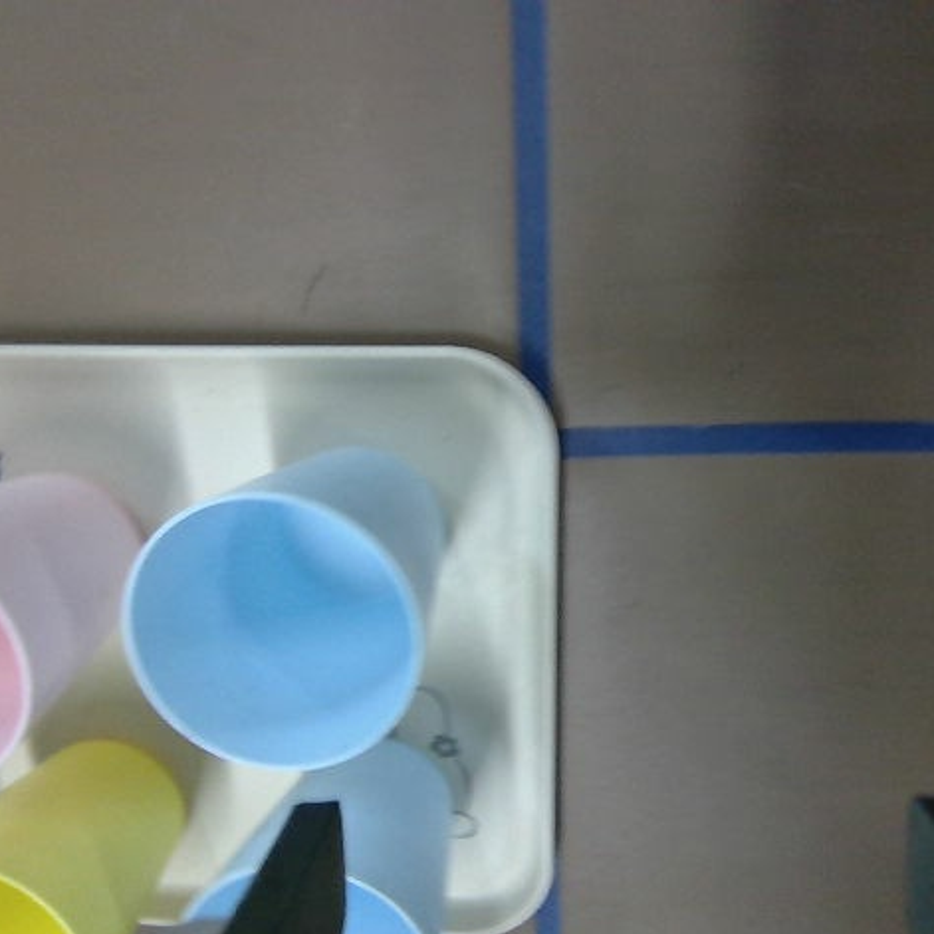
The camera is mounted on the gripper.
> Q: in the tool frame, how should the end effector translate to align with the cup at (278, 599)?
10.0 cm to the left, 0.7 cm up
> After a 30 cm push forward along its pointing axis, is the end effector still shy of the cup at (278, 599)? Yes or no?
no
